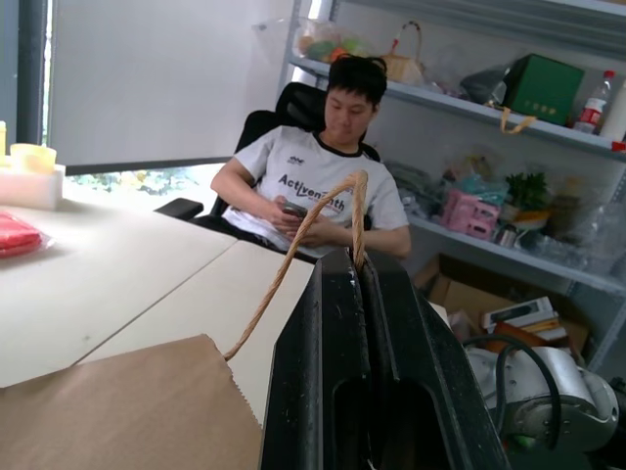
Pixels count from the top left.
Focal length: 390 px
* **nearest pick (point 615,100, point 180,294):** point 180,294
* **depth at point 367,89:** 42.4 inches
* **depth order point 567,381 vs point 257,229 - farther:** point 257,229
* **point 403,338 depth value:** 2.5 inches
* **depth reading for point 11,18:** 32.5 inches
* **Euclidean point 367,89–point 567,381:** 37.4 inches
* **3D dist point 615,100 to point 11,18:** 68.0 inches
